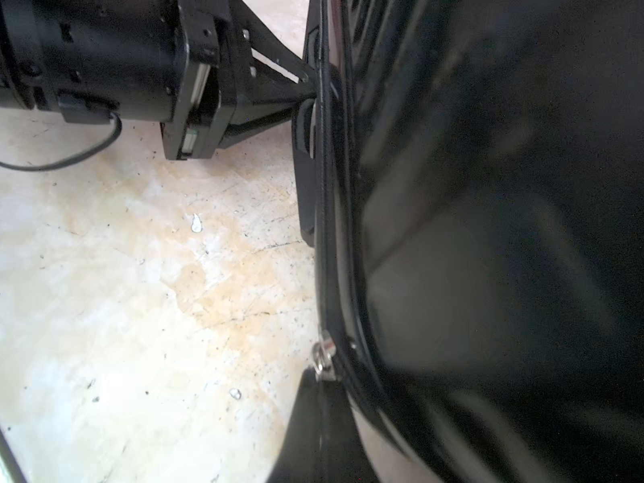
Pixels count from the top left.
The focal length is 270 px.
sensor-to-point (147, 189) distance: 23.3 cm.
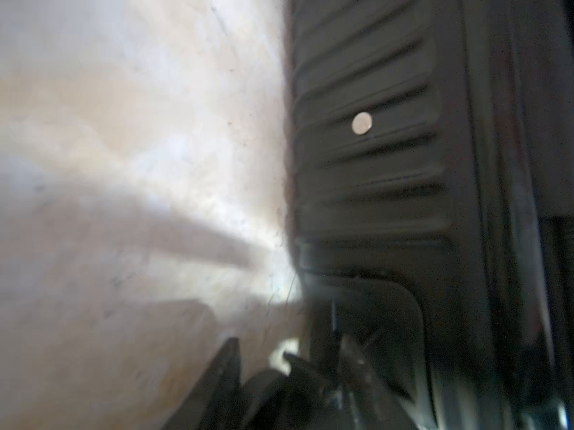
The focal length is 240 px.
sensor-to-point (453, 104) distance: 9.4 cm.
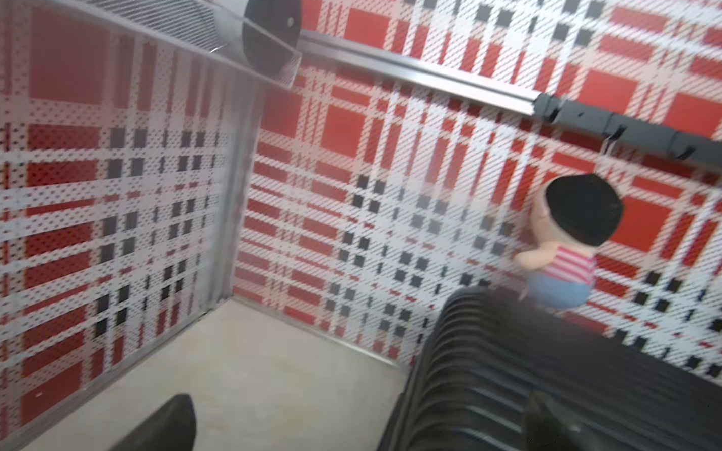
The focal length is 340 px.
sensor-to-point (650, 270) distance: 52.7 cm.
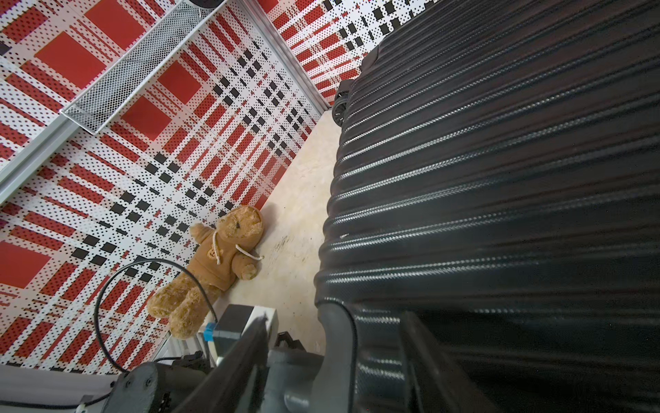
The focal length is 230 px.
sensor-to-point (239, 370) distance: 7.5 cm.
